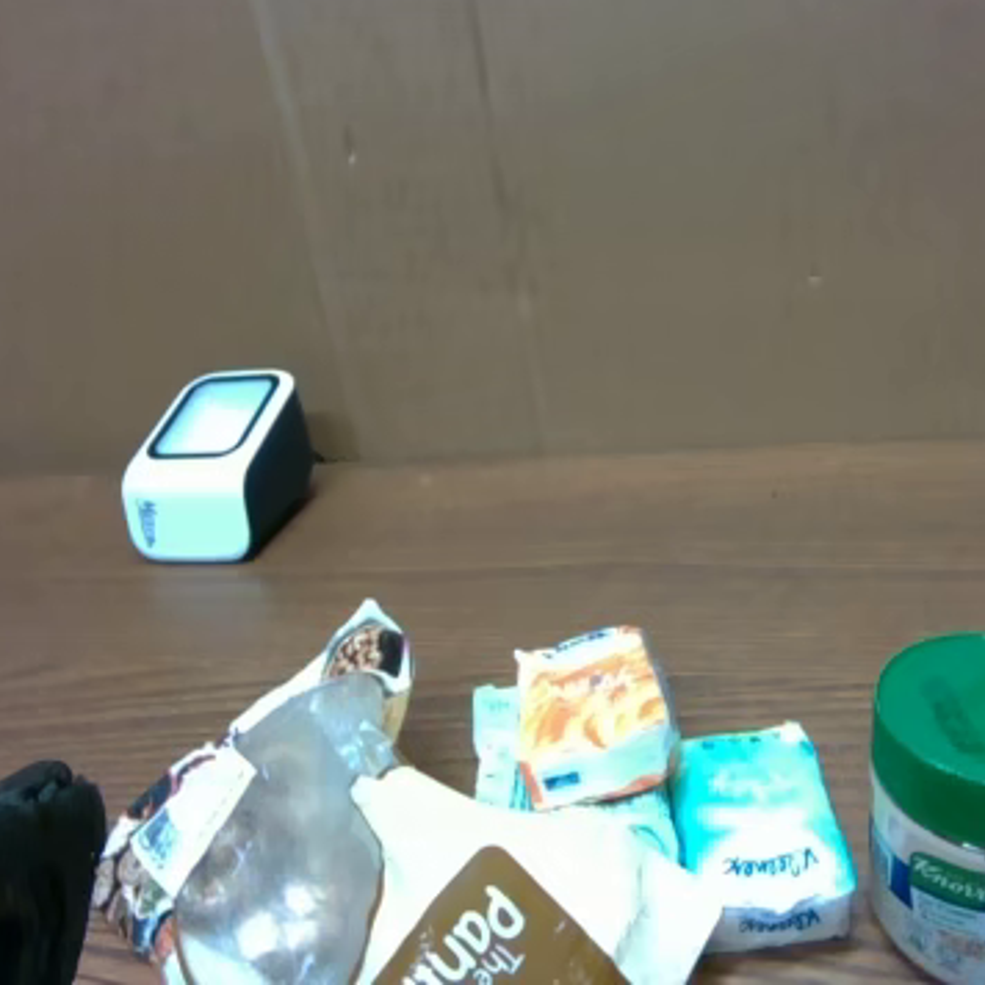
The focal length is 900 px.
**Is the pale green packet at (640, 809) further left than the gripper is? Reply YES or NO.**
NO

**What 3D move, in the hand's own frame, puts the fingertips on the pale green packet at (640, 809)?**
2.5 centimetres right / 14.8 centimetres down / 15.1 centimetres forward

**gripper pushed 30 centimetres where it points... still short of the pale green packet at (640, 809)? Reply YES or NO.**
NO

